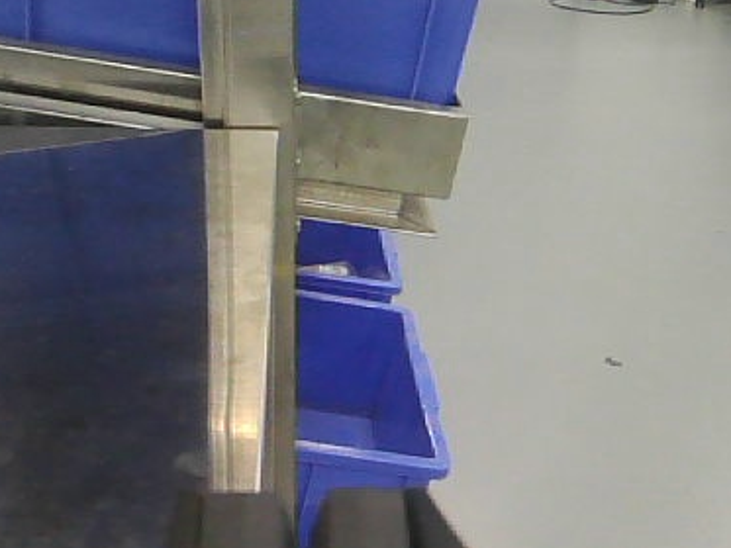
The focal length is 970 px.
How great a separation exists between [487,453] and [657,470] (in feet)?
0.895

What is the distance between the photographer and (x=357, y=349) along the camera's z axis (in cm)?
151.1

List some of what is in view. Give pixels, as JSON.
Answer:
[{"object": "upright post", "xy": [247, 210]}]

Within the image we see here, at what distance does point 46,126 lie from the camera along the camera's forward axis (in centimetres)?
67.7

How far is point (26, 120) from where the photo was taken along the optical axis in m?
0.676

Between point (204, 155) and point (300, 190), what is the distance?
12.9 centimetres

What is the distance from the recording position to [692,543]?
4.720 feet

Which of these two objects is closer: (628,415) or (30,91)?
(30,91)

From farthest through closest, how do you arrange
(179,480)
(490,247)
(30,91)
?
(490,247)
(30,91)
(179,480)

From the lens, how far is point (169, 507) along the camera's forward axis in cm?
31.6

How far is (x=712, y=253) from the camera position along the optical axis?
7.840 ft

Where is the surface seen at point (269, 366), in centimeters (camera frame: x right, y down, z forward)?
(-4.2, 4.1, 41.6)

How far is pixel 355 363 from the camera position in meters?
1.526

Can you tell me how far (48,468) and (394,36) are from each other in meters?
0.475

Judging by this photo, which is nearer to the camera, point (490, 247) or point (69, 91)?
point (69, 91)

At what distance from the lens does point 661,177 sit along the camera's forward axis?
111.34 inches

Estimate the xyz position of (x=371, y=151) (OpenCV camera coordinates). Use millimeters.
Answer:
(4, -94, 749)

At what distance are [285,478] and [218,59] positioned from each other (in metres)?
0.371
